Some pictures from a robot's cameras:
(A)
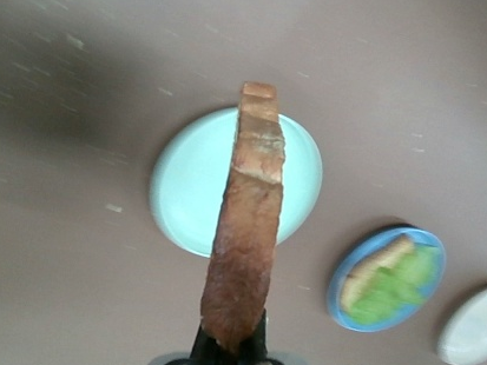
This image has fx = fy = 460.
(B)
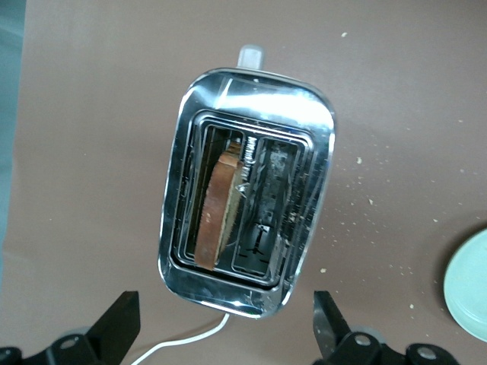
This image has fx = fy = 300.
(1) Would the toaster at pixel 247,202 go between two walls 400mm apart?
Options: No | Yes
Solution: Yes
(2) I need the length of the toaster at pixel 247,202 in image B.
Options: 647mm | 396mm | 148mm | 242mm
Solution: 242mm
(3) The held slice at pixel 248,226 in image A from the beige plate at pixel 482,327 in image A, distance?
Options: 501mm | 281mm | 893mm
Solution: 893mm
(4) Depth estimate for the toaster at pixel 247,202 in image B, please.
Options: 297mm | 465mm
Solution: 297mm
